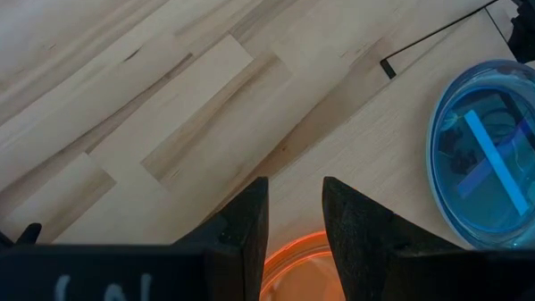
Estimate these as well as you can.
The forward distance from the fingertips along the tool axis to the blue plate located at (495, 154) is 12.6 cm.
For the fingers to line up with the blue plate located at (495, 154), the hand should shift 17.4 cm right.
